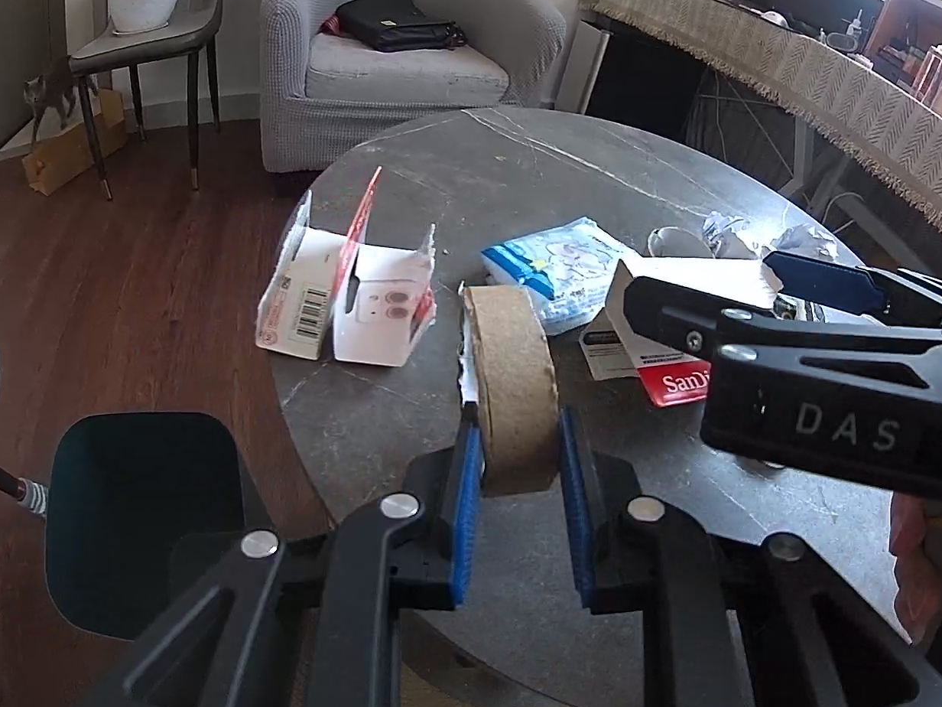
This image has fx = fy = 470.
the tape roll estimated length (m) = 0.061
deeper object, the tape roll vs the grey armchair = grey armchair
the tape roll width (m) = 0.021
